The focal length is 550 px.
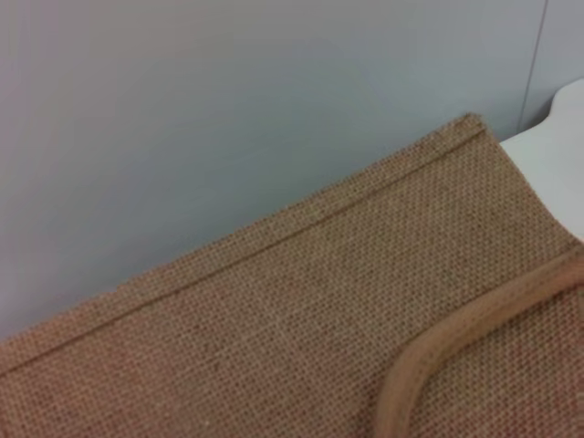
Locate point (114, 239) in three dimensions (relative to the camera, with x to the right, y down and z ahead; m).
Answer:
(-0.086, 0.009, 0.281)

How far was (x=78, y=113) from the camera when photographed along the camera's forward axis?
0.777 ft

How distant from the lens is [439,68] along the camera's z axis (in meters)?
0.338

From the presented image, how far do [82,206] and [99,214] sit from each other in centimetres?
1.0

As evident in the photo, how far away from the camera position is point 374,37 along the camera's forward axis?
29.9 cm

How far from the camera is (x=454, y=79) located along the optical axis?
351 millimetres

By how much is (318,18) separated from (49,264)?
0.579 feet

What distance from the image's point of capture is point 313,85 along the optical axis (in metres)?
0.294

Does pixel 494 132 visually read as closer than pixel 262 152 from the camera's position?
No

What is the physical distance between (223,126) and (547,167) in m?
0.204

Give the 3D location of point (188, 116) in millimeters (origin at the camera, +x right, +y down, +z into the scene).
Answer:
(-46, -50, 264)

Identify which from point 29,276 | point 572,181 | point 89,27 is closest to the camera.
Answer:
point 89,27

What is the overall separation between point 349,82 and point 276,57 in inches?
2.04

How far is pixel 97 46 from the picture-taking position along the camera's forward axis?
22.6 cm

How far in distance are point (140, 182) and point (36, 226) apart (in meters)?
0.050

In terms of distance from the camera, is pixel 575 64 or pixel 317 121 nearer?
pixel 317 121

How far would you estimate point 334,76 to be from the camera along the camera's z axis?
0.976 ft

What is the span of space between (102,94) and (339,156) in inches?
5.74

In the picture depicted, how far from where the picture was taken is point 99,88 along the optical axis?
235mm

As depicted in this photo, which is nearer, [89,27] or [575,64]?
[89,27]

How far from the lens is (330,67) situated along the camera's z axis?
11.55 inches

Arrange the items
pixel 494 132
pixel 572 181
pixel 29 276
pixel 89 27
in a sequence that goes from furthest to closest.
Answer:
1. pixel 494 132
2. pixel 572 181
3. pixel 29 276
4. pixel 89 27

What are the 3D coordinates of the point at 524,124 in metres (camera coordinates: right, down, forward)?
(0.176, -0.072, 0.416)
